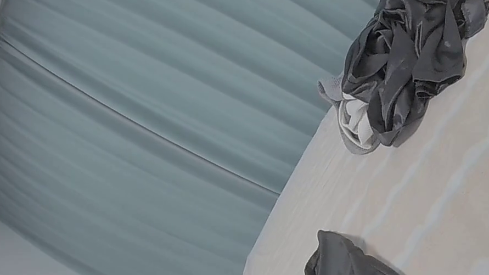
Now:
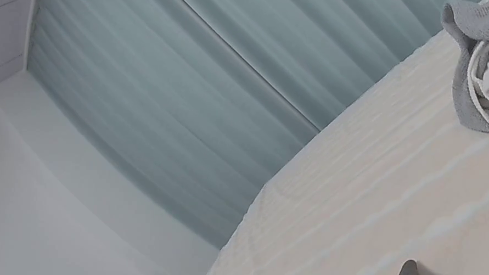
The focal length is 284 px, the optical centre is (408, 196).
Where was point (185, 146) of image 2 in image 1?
[165, 247]
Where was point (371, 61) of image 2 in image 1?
[303, 120]
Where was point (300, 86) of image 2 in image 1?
[251, 161]
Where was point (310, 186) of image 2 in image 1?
[281, 237]
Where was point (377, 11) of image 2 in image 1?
[294, 77]
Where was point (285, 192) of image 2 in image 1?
[265, 252]
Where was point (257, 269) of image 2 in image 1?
out of view
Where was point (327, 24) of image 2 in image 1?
[256, 102]
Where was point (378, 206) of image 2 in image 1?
[320, 224]
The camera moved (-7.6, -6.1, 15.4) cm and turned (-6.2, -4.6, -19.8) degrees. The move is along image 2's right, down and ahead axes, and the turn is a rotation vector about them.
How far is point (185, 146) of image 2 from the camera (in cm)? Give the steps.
In image 1: (165, 247)
Lens distortion: too large to triangulate
Depth ~ 154.6 cm
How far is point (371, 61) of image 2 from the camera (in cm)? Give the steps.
In image 1: (303, 120)
Lens distortion: too large to triangulate
Depth ~ 128.0 cm
